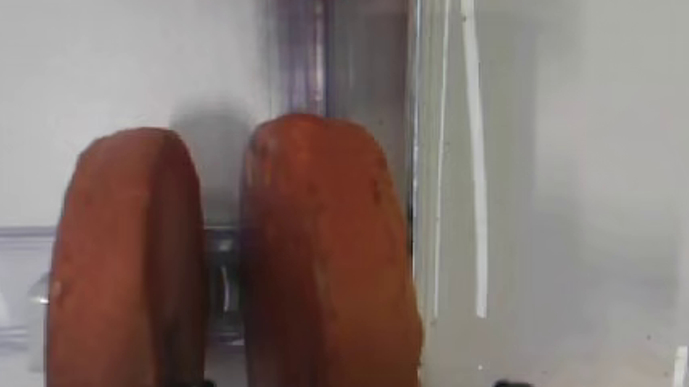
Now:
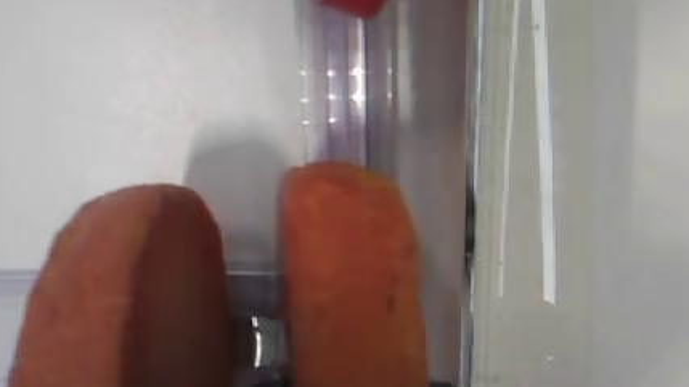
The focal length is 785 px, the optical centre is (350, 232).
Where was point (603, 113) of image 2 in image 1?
[520, 93]
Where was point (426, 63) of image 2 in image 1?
[374, 48]
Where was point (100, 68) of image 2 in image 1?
[93, 48]
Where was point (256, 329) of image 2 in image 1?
[224, 277]
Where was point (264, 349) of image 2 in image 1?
[231, 295]
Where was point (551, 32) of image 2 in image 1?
[477, 25]
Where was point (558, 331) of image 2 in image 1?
[487, 281]
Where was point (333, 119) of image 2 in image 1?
[296, 92]
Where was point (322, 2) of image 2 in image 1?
out of view
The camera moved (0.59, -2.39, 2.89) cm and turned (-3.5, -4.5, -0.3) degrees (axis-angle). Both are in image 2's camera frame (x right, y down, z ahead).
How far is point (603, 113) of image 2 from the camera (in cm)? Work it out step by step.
In image 1: (520, 93)
Lens distortion: small
Without the rotation = (520, 93) rotated by (3.5, 4.5, 0.3) degrees = (589, 41)
Disparity in y = 41 - 113 = -72 px
Pixels from centre = 41 - 232 = -191 px
Depth = (focal length × move down - pixels from centre × move ahead) / disparity = (785 × (-2.39) - (-191) × 2.89) / (-72) = (-1876.15 - (-551.99)) / (-72) = -1324.16 / (-72) = 18.4 cm
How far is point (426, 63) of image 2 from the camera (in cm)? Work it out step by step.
In image 1: (374, 48)
Lens distortion: small
Without the rotation = (374, 48) rotated by (3.5, 4.5, 0.3) degrees = (438, -4)
Disparity in y = -4 - 63 = -67 px
Pixels from centre = -4 - 232 = -236 px
Depth = (focal length × move down - pixels from centre × move ahead) / disparity = (785 × (-2.39) - (-236) × 2.89) / (-67) = (-1876.15 - (-682.04)) / (-67) = -1194.11 / (-67) = 17.8 cm
